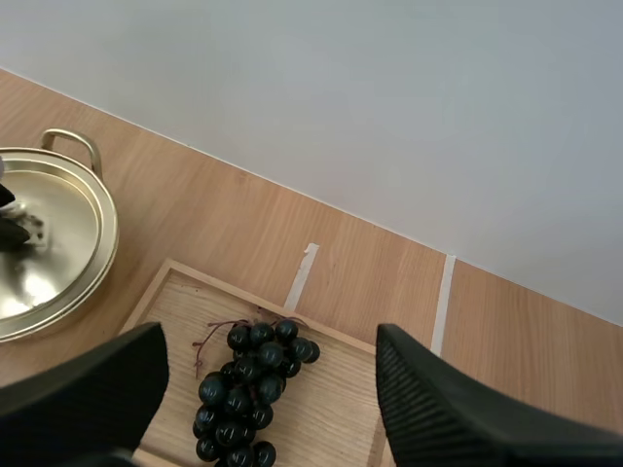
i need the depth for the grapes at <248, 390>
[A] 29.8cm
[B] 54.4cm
A
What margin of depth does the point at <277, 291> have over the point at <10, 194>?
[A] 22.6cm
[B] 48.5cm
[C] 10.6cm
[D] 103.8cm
C
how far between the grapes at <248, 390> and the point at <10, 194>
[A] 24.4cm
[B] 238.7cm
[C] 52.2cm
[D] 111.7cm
A
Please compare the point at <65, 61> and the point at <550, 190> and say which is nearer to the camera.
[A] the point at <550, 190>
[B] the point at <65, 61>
A
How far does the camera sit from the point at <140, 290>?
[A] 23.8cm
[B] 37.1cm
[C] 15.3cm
B
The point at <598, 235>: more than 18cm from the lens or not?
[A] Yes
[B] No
A
